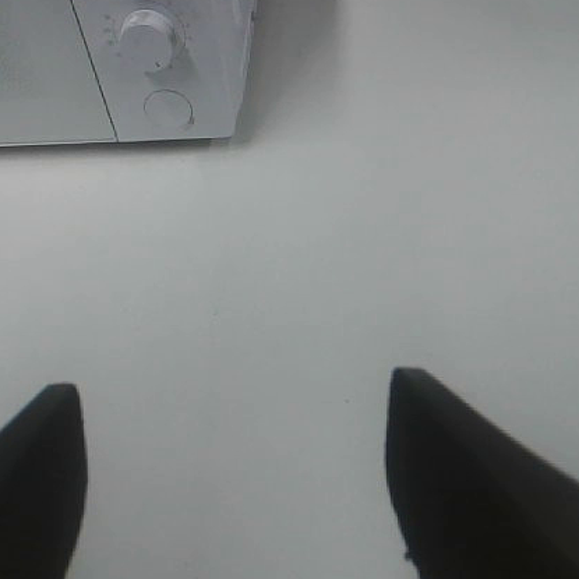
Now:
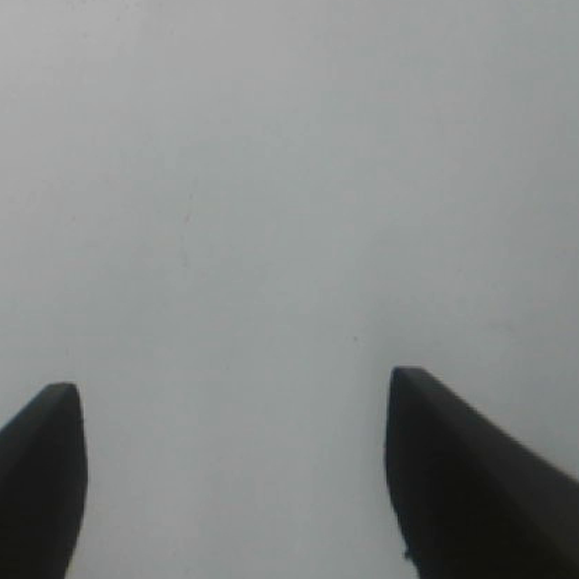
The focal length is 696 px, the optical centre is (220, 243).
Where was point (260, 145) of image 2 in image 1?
[276, 265]
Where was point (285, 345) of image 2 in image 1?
[290, 404]
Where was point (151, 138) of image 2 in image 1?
[193, 257]
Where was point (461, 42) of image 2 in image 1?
[427, 205]
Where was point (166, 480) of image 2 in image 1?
[186, 508]
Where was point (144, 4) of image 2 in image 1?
[195, 175]
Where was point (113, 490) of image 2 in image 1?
[139, 517]
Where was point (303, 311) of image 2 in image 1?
[306, 380]
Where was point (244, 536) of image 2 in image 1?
[250, 553]
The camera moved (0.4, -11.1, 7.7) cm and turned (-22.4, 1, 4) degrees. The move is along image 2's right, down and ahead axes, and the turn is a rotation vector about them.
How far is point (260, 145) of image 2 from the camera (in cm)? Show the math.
Match in image 1: (276, 265)
Lens distortion: small
Without the rotation = (276, 265) rotated by (22.4, -1, -4) degrees = (259, -22)
Disparity in y = -22 − 145 = -167 px
Pixels from centre = -22 − 243 = -265 px
Depth = (focal length × move down − pixels from centre × move ahead) ÷ disparity = (696 × (-11.1) − (-265) × 7.7) ÷ (-167) = (-7725.6 − (-2040.5)) ÷ (-167) = -5685.1 ÷ (-167) = 34.0 cm
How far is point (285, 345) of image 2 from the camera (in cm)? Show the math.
Match in image 1: (290, 404)
Lens distortion: small
Without the rotation = (290, 404) rotated by (22.4, -1, -4) degrees = (278, 123)
Disparity in y = 123 − 345 = -222 px
Pixels from centre = 123 − 243 = -120 px
Depth = (focal length × move down − pixels from centre × move ahead) ÷ disparity = (696 × (-11.1) − (-120) × 7.7) ÷ (-222) = (-7725.6 − (-924)) ÷ (-222) = -6801.6 ÷ (-222) = 30.6 cm
